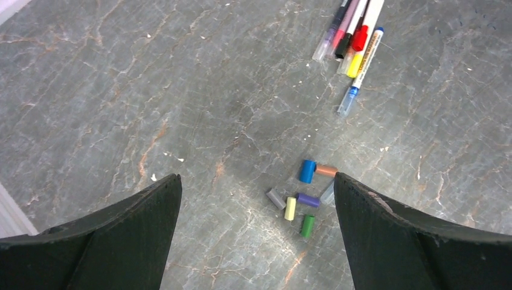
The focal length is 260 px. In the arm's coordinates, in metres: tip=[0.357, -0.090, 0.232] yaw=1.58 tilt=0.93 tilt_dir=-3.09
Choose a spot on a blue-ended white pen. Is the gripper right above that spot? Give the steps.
Blue-ended white pen: pixel (351, 93)
Spot straight below the gripper: (267, 165)
Offset right in the picture ~ 0.117 m
Offset up in the picture ~ 0.099 m
Picture right, in the arm's axes = (cos(yaw), sin(yaw)) = (cos(1.58), sin(1.58)) = (-0.009, 1.000)
Picture up, in the arm's axes = (-sin(yaw), cos(yaw)) = (-1.000, -0.009)
Move = offset right * picture right + offset up * picture up = 0.117 * (-0.009, 1.000) + 0.099 * (-1.000, -0.009) = (-0.100, 0.116) m
Target = tip + move = (0.357, -0.090) + (-0.100, 0.116) = (0.257, 0.026) m
Distance to move = sqrt((-0.100)**2 + 0.116**2) = 0.153 m
Lined up (within 0.02 m)? 0.153 >= 0.02, so no
